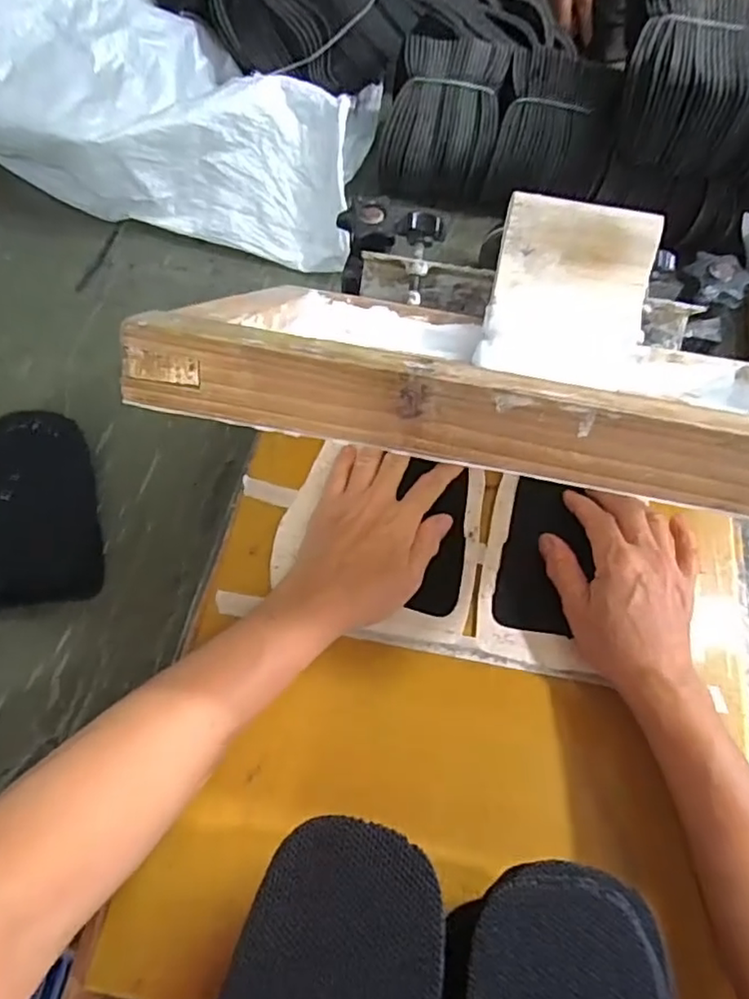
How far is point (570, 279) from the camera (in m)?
0.412
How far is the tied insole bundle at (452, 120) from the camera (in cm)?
67.3
